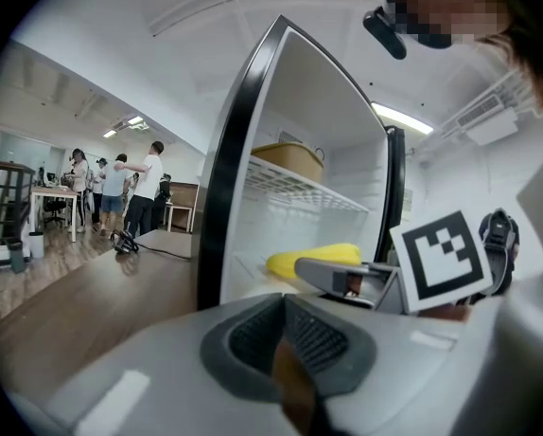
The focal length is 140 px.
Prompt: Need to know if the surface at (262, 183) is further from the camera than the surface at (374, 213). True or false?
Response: false

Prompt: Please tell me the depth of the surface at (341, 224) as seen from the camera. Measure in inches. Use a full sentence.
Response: The surface at (341, 224) lies at roughly 16.4 in from the camera.

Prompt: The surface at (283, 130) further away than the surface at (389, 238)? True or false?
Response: true

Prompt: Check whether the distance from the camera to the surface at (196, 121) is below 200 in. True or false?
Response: true

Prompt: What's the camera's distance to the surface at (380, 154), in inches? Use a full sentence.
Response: Along the camera's viewing axis, the surface at (380, 154) is 13.0 in out.

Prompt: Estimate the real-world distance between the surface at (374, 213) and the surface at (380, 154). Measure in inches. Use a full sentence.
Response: The surface at (374, 213) and the surface at (380, 154) sit about 6.9 in from each other.

